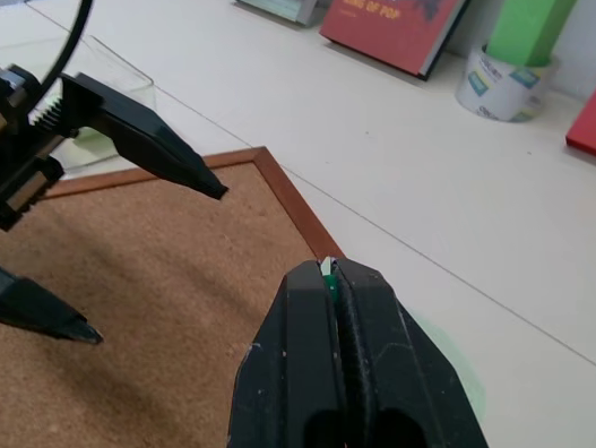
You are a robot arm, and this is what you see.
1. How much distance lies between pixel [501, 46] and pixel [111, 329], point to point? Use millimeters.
478
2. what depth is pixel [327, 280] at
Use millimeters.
87
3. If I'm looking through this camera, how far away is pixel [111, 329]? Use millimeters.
229
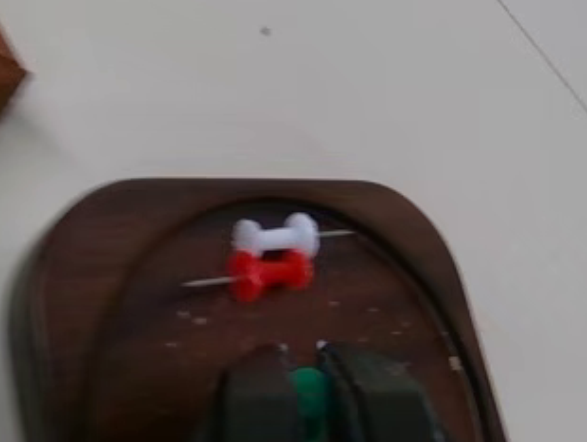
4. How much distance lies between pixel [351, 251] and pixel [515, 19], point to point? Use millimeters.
147
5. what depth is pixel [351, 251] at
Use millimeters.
144
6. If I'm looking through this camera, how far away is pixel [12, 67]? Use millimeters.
106
